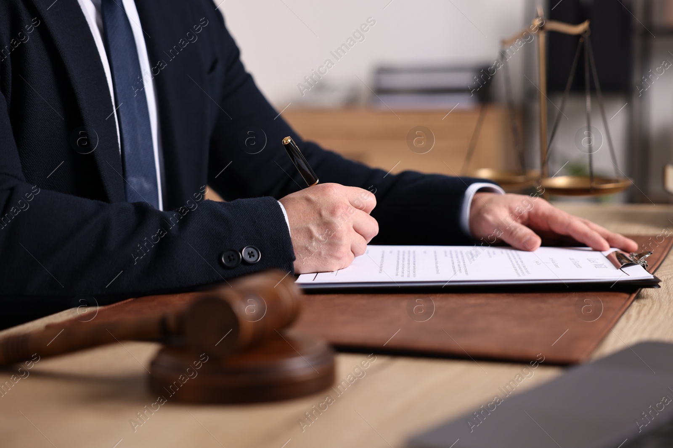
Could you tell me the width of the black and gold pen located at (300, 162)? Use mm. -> About 11 mm across.
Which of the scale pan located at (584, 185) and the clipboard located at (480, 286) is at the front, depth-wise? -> The closer one is the clipboard.
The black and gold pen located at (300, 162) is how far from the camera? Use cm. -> The black and gold pen located at (300, 162) sits about 91.3 cm away.
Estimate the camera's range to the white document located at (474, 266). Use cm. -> It's about 82.2 cm away.
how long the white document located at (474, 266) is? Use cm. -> That's around 28.6 cm.
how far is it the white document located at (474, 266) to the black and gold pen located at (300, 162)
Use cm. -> It comes to 19.7 cm.
